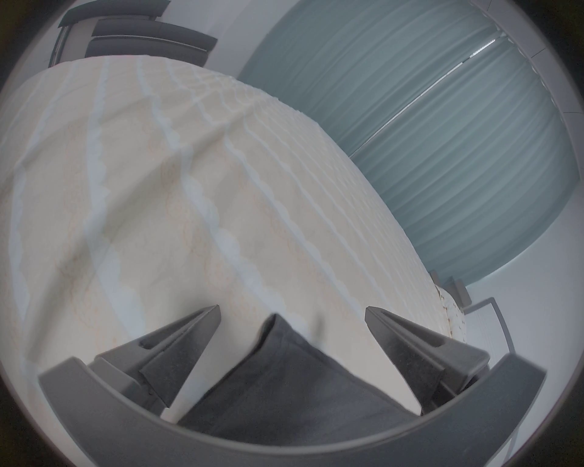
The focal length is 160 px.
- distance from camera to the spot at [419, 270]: 645 mm
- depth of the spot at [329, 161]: 454 mm
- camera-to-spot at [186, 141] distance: 127 mm
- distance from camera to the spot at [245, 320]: 90 mm
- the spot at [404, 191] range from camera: 1096 mm
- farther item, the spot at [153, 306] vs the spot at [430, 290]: the spot at [430, 290]
